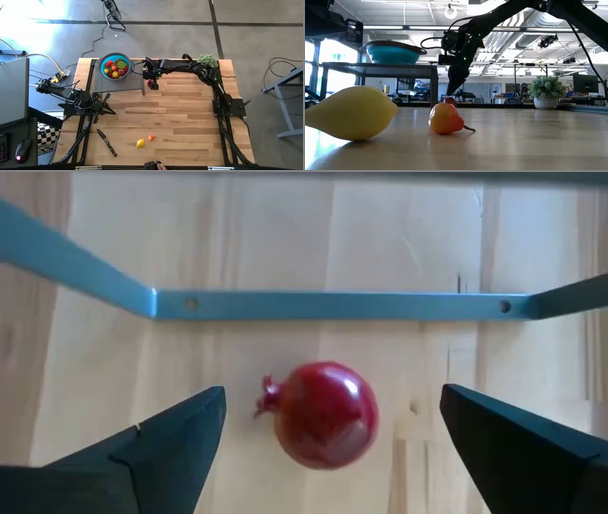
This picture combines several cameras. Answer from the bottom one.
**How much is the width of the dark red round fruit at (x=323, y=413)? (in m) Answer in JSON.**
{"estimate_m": 0.044}

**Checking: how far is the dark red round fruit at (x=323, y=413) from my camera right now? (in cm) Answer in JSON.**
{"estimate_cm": 12.1}

